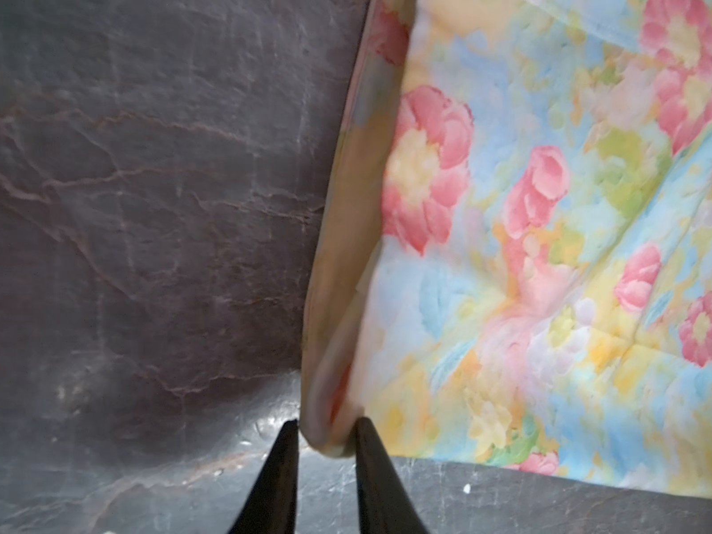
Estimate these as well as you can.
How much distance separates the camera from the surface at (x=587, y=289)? 15.7 cm
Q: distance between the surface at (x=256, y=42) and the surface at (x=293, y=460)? 11.9 cm
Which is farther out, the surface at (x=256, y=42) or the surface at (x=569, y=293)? The surface at (x=569, y=293)
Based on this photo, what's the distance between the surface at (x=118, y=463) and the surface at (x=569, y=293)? 19.2 cm
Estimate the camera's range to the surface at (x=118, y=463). 9.3 cm
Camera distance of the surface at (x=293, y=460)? 7.7 cm
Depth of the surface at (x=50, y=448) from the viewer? 8.4 cm
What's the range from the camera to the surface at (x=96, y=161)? 8.2 cm
